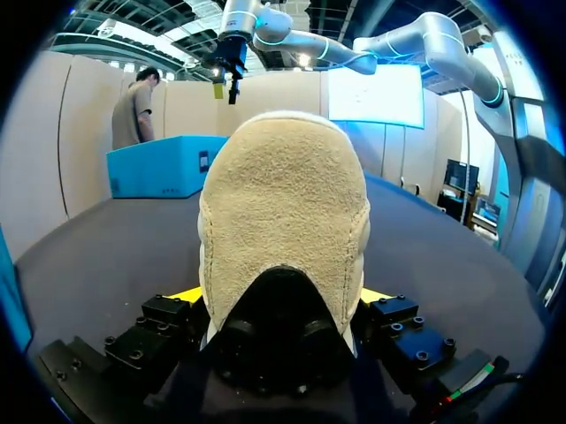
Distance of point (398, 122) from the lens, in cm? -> Estimated at 131 cm.
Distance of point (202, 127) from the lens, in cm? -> Estimated at 228 cm.
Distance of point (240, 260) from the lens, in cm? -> Estimated at 6 cm.
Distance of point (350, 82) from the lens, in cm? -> Estimated at 149 cm.
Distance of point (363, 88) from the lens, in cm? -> Estimated at 142 cm.
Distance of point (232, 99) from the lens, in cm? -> Estimated at 43 cm.
